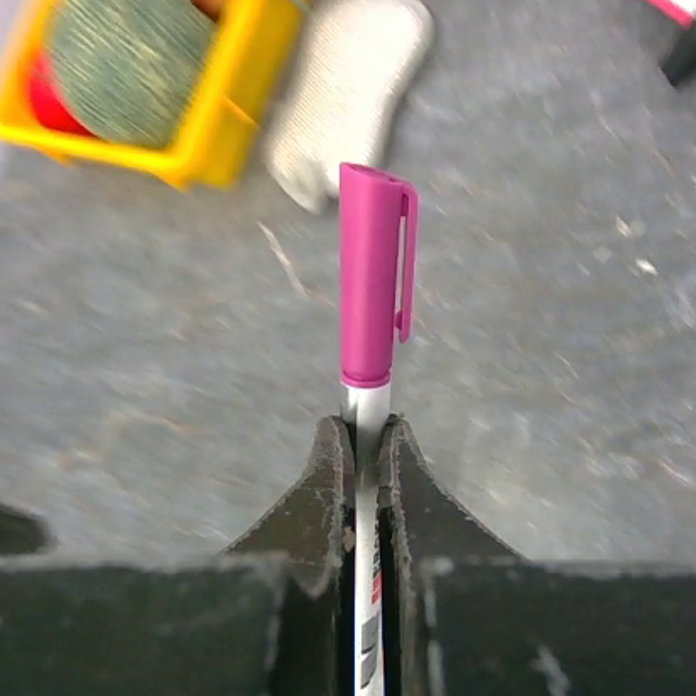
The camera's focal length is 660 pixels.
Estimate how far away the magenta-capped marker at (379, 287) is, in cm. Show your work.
Actual span: about 4.3 cm
Endpoints: (379, 171), (379, 386)
Span in the image = 386 - 171 = 215 px
Depth = focal length * actual span / span in the image = 660 * 4.3 / 215 = 13.2 cm
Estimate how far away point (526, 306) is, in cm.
36.8
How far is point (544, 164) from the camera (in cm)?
38.3
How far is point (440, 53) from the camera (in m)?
0.43
